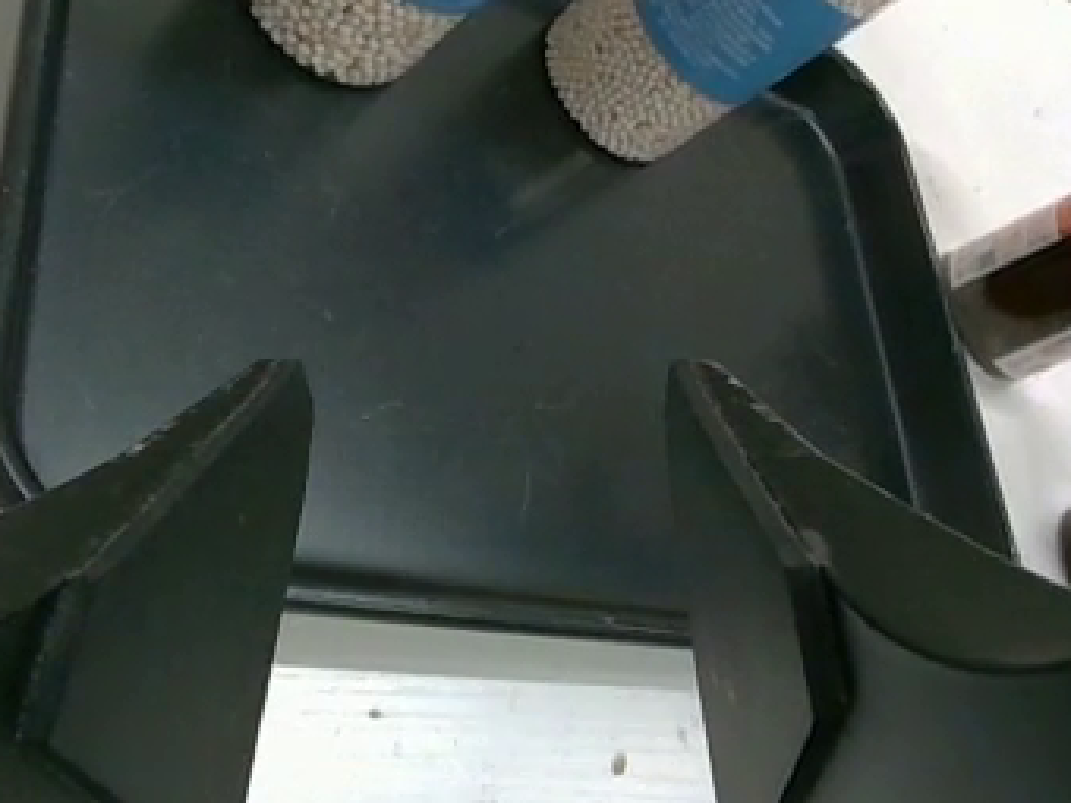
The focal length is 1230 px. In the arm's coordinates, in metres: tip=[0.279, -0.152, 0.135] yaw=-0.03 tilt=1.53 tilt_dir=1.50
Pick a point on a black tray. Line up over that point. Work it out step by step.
Black tray: pixel (486, 288)
Spot straight below the gripper: (63, 641)
Error right in the picture ≈ 0.092 m
Error up in the picture ≈ 0.116 m
Picture right, in the arm's axes = (cos(yaw), sin(yaw)) = (cos(-0.03), sin(-0.03)) = (1.000, -0.030)
Picture up, in the arm's axes = (-sin(yaw), cos(yaw)) = (0.030, 1.000)
Move = error right · picture right + error up · picture up = 0.092 · (1.000, -0.030) + 0.116 · (0.030, 1.000) = (0.095, 0.113) m
Goal = tip + move = (0.279, -0.152) + (0.095, 0.113) = (0.374, -0.039) m
Distance to move = √(0.095² + 0.113²) = 0.148 m
Lined up already (within 0.02 m)? 0.148 ≥ 0.02, so no
